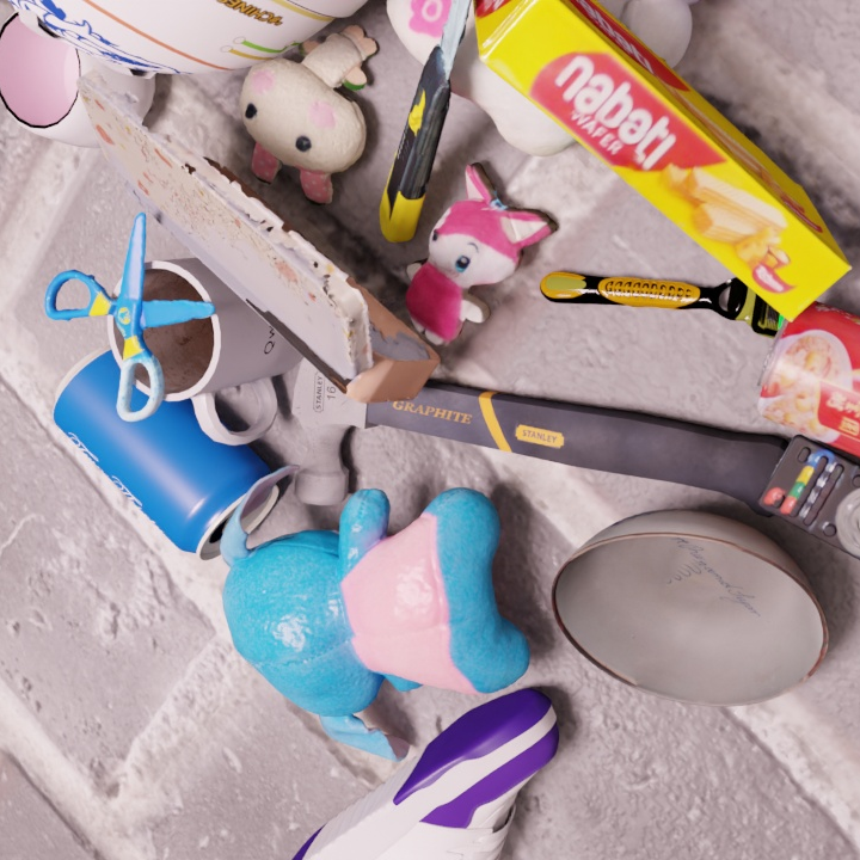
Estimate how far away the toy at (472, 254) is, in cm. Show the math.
Edges: (532, 209), (432, 343)
Actual size ≈ 9.6 cm
Apparent size = sqrt((532 - 432)^2 + (343 - 209)^2) = 167 px
Focal length ≈ 1100 px
Distance from the camera = focal length * actual size / apparent size = 1100 * 9.6 / 167 = 63.2 cm
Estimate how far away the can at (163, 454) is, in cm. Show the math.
Edges: (63, 384), (232, 511)
Actual size ≈ 14.2 cm
Apparent size = sqrt((232 - 63)^2 + (511 - 384)^2) = 211 px
Distance from the camera = focal length * actual size / apparent size = 1100 * 14.2 / 211 = 74.0 cm
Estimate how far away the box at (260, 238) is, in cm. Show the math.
Edges: (79, 87), (416, 396)
Actual size ≈ 25.5 cm
Apparent size = sqrt((416 - 79)^2 + (396 - 87)^2) = 457 px
Distance from the camera = focal length * actual size / apparent size = 1100 * 25.5 / 457 = 61.4 cm
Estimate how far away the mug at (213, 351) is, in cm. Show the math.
Edges: (144, 294), (279, 415)
Actual size ≈ 11.5 cm
Apparent size = sqrt((279 - 144)^2 + (415 - 294)^2) = 181 px
Distance from the camera = focal length * actual size / apparent size = 1100 * 11.5 / 181 = 69.9 cm
